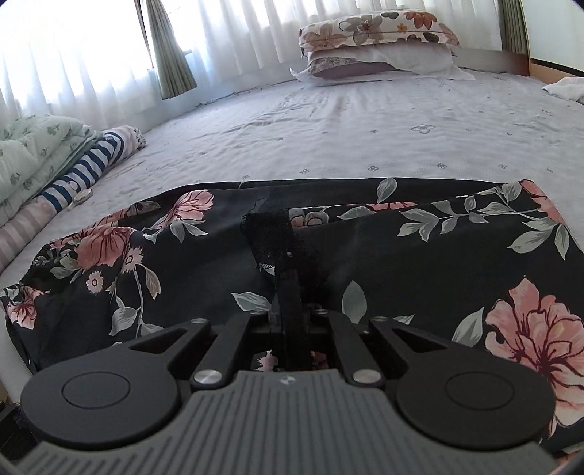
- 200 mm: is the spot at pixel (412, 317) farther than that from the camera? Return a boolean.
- false
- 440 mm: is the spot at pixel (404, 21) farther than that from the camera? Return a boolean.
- true
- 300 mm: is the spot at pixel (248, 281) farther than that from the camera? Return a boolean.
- false
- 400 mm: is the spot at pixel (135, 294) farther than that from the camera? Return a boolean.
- false
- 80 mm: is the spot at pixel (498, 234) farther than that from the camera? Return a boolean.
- true
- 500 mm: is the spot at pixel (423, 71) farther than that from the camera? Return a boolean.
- true
